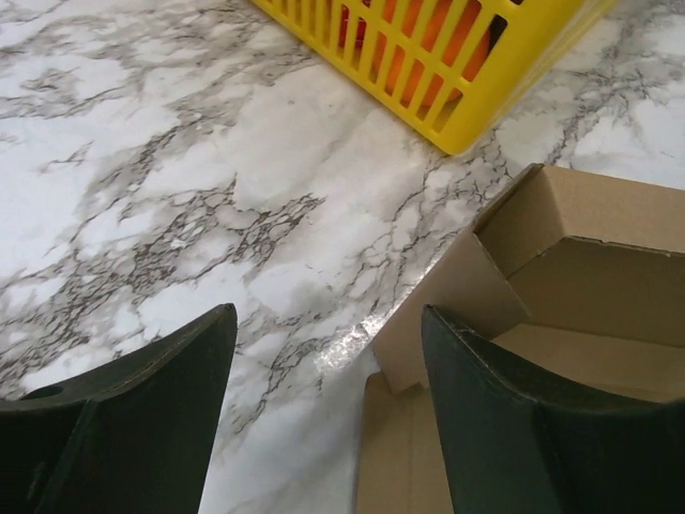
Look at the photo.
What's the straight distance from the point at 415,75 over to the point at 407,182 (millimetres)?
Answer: 67 millimetres.
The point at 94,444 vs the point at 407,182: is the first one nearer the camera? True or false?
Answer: True.
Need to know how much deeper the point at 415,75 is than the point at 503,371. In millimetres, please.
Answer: 171 millimetres.
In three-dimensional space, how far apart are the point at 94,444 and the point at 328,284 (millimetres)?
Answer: 180 millimetres.
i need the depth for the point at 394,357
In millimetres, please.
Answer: 209 millimetres.
